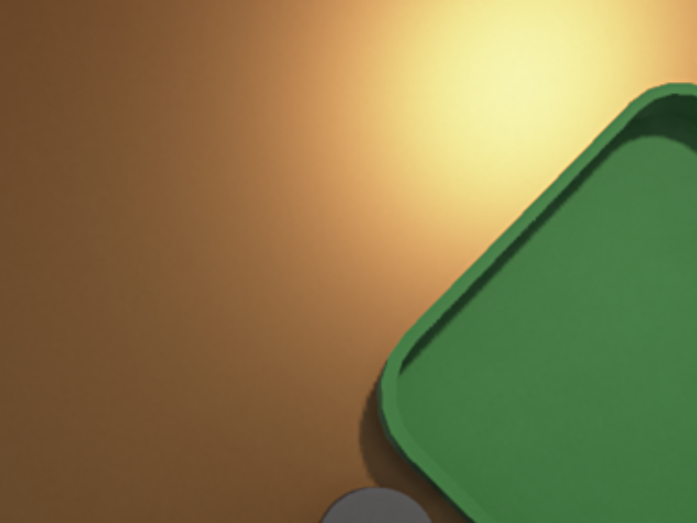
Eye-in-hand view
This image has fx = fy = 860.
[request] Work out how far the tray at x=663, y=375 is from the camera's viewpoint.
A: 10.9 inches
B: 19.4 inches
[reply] A
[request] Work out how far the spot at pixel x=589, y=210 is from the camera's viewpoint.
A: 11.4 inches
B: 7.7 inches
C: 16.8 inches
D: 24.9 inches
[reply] A
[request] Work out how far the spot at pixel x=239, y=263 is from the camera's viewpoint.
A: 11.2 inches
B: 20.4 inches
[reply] A
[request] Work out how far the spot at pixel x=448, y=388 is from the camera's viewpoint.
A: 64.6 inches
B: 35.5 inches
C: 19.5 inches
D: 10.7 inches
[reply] D
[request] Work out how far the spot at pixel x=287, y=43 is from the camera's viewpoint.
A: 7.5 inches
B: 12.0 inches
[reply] B
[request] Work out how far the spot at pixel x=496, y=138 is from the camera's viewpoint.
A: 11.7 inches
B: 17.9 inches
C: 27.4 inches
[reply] A
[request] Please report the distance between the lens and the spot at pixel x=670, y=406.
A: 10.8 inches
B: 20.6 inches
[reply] A
